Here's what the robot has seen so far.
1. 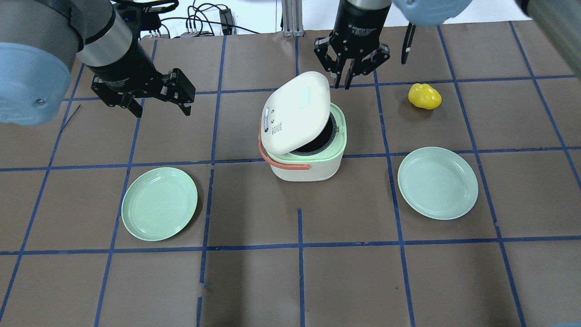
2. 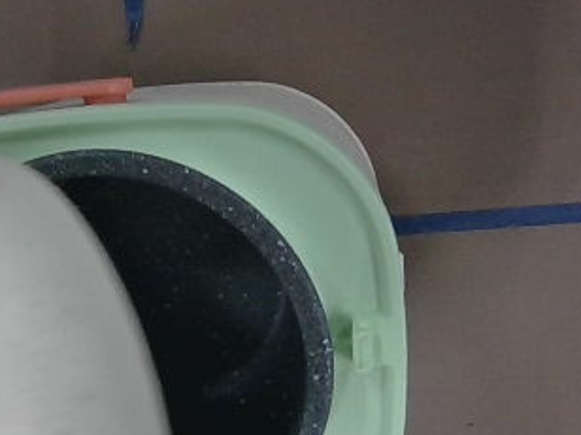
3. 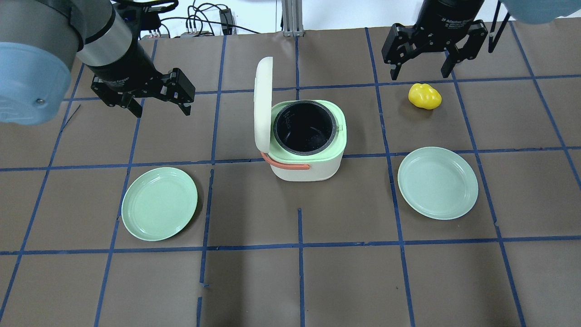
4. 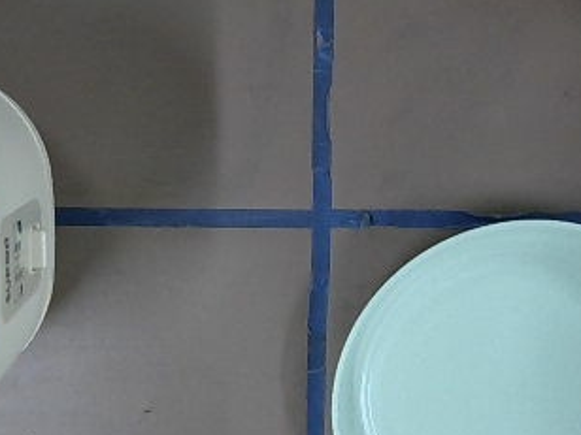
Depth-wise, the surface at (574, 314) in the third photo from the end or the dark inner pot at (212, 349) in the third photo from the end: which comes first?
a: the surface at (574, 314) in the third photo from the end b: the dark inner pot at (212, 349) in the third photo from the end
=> b
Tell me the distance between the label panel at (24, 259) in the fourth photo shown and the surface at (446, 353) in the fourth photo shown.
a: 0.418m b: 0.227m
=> b
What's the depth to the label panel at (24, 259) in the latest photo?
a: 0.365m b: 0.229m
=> a
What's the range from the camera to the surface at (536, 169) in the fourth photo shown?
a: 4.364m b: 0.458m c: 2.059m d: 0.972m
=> b
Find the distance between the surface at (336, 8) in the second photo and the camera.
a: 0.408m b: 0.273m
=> a
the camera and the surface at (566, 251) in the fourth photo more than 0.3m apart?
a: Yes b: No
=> a
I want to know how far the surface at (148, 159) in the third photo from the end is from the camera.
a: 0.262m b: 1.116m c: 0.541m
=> a
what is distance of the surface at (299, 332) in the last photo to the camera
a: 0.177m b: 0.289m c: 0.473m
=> c
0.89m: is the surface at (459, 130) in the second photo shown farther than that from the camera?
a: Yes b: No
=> b
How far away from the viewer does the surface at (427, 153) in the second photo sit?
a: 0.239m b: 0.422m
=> b
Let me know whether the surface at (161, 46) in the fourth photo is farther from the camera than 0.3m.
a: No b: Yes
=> b
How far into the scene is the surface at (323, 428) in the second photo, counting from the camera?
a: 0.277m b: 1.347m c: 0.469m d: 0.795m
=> a
